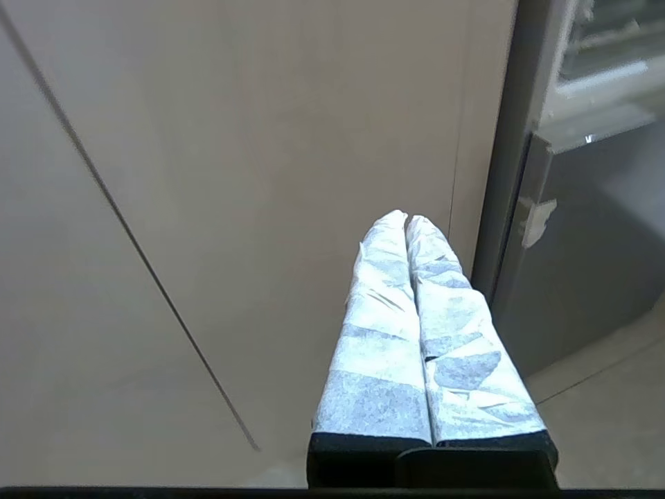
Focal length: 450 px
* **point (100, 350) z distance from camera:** 677 mm
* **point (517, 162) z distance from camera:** 693 mm
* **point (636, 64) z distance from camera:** 667 mm
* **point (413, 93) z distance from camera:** 563 mm
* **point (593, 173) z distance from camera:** 674 mm
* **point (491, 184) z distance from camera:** 784 mm
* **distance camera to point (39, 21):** 385 mm
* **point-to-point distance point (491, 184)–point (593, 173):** 166 mm
